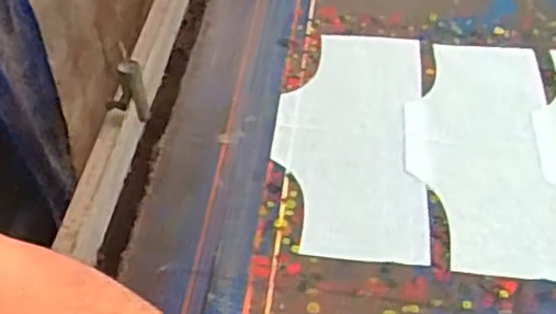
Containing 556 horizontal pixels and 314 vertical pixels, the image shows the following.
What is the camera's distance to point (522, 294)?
56.0 cm

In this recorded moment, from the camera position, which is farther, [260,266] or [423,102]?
[423,102]

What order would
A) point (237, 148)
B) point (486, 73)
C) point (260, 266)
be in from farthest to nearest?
point (486, 73) > point (237, 148) > point (260, 266)

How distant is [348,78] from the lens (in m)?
0.740

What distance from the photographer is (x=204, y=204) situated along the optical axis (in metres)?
0.624

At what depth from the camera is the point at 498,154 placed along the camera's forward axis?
0.664 meters

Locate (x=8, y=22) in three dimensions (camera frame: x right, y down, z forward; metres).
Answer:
(-0.459, -0.228, 1.213)

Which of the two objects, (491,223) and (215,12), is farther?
(215,12)

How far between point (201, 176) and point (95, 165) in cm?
9.4

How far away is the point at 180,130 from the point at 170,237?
12.9 cm

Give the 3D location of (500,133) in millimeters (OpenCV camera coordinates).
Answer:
(212, -22, 684)

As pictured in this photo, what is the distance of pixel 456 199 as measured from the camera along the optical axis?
2.062 ft

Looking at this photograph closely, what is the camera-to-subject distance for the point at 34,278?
354 millimetres

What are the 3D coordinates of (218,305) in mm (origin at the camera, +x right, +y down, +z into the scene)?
(-45, 114, 547)

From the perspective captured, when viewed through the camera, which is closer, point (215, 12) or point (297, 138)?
point (297, 138)

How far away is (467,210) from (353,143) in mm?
120

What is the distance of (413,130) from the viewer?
684 millimetres

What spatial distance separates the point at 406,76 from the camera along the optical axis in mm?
745

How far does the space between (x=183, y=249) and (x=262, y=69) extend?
236mm

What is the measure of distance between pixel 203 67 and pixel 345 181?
21.9cm

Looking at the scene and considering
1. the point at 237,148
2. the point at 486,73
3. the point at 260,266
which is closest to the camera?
the point at 260,266

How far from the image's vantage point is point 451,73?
752 millimetres

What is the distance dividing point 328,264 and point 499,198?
6.77 inches
